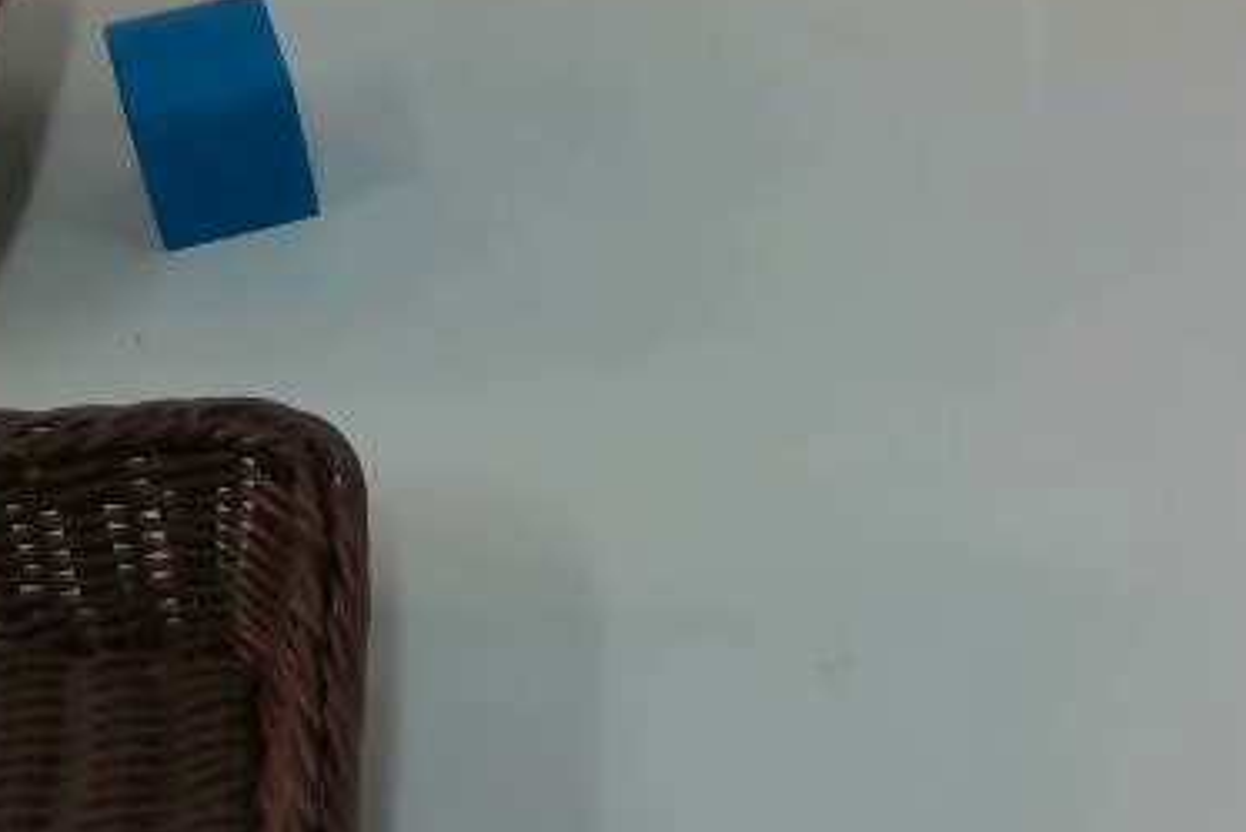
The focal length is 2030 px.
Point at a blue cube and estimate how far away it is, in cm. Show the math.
Location: (202, 75)
Opposite edges: (185, 8), (241, 232)
Size in the image = √((241 − 185)² + (232 − 8)²) = 231 px
Actual size ≈ 6.6 cm
Depth = focal length × actual size ÷ size in the image = 2030 × 6.6 ÷ 231 = 58.0 cm
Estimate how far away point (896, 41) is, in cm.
65.2
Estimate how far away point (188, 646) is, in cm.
49.9
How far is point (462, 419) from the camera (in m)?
0.562
